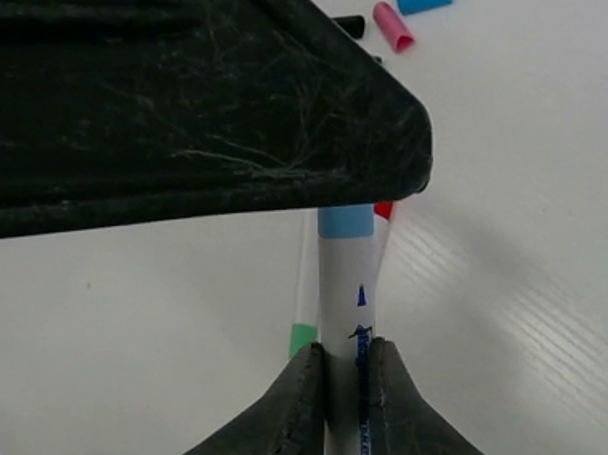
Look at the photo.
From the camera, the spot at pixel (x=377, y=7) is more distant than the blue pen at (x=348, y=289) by 22.8 centimetres.
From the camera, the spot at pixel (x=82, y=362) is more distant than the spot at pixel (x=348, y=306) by 23.9 centimetres.
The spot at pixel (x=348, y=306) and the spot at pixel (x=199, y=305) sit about 23.0 centimetres from each other.
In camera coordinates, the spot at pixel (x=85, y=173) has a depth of 8.0 centimetres.
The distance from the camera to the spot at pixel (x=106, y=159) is 8.0 centimetres.
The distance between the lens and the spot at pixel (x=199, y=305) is 35.7 centimetres.
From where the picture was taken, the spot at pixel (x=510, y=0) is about 34.0 centimetres away.
